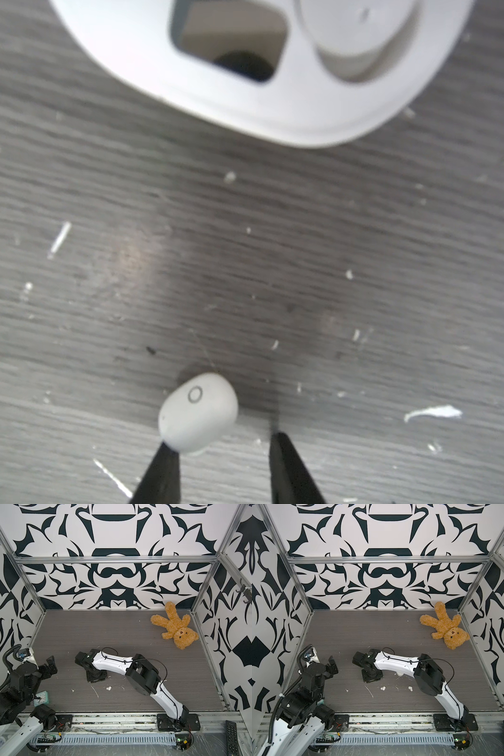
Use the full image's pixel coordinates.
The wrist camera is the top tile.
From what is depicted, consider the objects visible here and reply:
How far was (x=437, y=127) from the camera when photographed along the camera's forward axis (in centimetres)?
6.8

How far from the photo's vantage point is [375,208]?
2.89 inches

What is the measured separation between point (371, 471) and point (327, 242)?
0.263ft

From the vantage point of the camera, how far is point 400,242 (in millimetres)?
77

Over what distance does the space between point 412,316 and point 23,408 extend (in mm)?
116

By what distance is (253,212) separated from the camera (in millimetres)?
73

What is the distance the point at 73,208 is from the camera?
0.070 meters

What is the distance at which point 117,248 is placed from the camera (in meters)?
0.074

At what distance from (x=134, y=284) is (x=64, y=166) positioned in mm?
29

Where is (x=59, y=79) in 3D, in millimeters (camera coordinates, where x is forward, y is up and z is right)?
(61, 32, -38)

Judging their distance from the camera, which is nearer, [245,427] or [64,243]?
[64,243]

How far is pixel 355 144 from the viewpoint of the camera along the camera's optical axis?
0.225 ft

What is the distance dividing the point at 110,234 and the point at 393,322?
0.074 metres

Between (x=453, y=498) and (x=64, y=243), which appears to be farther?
(x=453, y=498)

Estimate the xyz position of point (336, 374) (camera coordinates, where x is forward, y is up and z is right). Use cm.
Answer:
(9.0, -3.3, 2.3)

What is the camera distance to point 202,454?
0.101m

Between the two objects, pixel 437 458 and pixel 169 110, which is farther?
pixel 437 458
